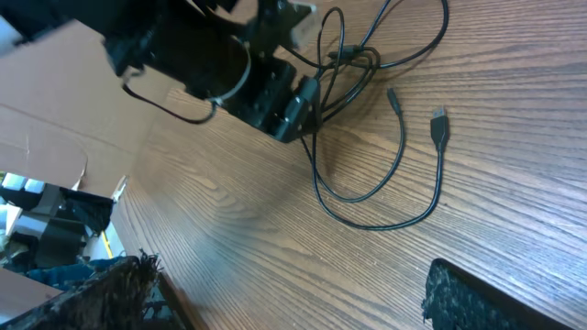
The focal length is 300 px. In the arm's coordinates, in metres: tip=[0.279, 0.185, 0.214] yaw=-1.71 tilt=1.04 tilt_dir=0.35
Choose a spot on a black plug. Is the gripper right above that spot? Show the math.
Black plug: pixel (438, 122)
Spot straight below the gripper: (456, 291)
Gap right in the image: about 0.018 m, ignoring height (the point only appears left of the landing spot because of the viewpoint)
Gap up in the image: about 0.163 m
Image right, in the arm's axes = (cos(yaw), sin(yaw)) = (cos(-1.71), sin(-1.71)) = (-0.139, -0.990)
Image up, in the arm's axes = (-sin(yaw), cos(yaw)) = (0.990, -0.139)
Move = gap right * image right + gap up * image up = 0.018 * (-0.139, -0.990) + 0.163 * (0.990, -0.139) = (0.159, -0.040) m
Goal = tip + move = (0.279, 0.185) + (0.159, -0.040) = (0.438, 0.145) m
Length of the move = sqrt(0.159^2 + (-0.040)^2) = 0.164 m
Lined up (within 0.02 m)? 0.164 >= 0.02, so no
